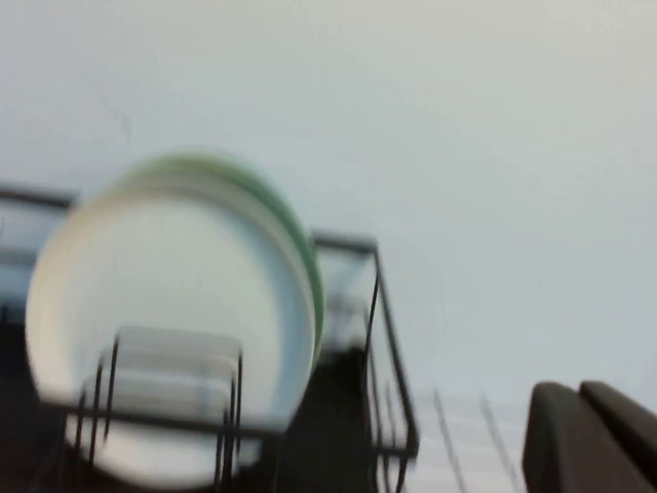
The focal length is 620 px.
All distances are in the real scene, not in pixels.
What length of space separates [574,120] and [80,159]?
38.4 centimetres

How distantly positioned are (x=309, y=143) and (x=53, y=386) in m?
0.257

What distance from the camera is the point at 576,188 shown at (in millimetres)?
502

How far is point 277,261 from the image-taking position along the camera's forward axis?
428 mm

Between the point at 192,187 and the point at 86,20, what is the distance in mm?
153

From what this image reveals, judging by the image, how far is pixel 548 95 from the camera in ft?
1.556

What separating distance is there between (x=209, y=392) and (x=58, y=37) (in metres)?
0.281

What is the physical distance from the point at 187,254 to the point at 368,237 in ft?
0.521

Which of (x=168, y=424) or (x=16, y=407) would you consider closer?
(x=168, y=424)

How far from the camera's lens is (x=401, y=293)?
533mm

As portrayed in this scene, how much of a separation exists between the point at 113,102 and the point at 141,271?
137mm

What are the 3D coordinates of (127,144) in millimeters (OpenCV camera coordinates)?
(-149, -85, 484)

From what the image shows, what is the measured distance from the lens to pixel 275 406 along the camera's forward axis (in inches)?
17.58

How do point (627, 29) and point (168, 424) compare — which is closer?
point (168, 424)

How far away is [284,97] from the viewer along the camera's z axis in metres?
0.472

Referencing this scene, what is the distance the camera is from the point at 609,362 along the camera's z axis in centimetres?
55.5

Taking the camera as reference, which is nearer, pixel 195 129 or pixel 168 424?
pixel 168 424

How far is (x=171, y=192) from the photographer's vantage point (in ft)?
1.360

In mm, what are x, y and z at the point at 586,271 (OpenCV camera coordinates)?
(225, 15, 527)

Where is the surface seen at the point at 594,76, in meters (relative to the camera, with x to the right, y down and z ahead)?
(0.206, -0.133, 0.469)

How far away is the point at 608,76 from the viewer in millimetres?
469
